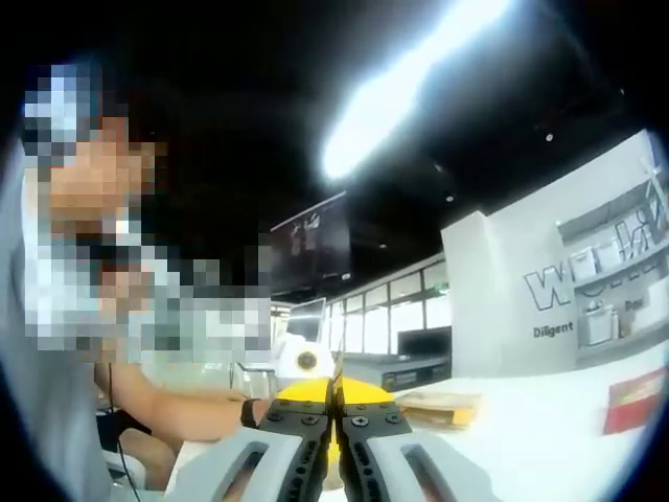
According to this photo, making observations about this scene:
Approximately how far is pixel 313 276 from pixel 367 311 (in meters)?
4.491

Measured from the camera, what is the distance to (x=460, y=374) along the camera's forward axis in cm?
219.2

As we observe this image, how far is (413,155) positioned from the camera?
202.1 centimetres

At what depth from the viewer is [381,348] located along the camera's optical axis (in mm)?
4467

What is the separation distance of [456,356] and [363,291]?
316.1 centimetres

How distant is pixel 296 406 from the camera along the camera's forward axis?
8.5 centimetres

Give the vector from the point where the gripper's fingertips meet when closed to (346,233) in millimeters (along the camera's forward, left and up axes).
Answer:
(626, -35, 193)

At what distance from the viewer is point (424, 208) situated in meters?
2.743

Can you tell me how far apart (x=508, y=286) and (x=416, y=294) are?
207.5 cm

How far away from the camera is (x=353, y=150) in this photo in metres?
1.678

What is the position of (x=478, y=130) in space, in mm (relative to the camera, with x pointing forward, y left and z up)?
(1514, -1456, 1443)

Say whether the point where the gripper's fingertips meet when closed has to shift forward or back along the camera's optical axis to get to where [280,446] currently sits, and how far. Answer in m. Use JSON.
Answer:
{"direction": "back", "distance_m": 0.073}

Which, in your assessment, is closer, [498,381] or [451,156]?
[498,381]

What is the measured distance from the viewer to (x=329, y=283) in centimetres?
76.2

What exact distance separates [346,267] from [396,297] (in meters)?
3.985

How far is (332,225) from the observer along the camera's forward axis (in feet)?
2.653

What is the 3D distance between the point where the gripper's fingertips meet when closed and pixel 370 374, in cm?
238.5

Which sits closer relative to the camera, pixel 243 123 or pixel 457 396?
pixel 457 396

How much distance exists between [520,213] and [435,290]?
6.688 ft

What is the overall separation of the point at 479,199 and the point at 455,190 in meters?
0.409

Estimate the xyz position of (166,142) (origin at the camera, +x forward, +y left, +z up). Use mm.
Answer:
(1587, 1822, 1437)

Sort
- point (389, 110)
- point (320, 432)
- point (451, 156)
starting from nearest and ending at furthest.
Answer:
point (320, 432) < point (389, 110) < point (451, 156)

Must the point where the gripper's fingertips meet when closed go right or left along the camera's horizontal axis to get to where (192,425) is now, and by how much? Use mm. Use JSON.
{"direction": "left", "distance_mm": 260}

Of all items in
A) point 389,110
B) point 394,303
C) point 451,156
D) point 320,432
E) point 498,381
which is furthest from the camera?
point 394,303

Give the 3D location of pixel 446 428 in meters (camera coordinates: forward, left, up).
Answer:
(0.359, -0.255, -0.347)

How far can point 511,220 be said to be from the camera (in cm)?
204.6
